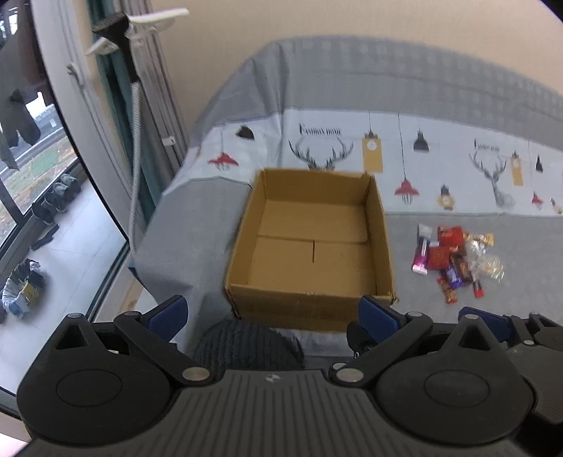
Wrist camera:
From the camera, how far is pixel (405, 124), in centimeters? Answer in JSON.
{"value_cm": 68.2}

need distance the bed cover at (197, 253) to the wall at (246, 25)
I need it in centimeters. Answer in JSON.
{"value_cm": 86.8}

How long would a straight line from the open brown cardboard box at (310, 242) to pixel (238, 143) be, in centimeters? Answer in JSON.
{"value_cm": 33.7}

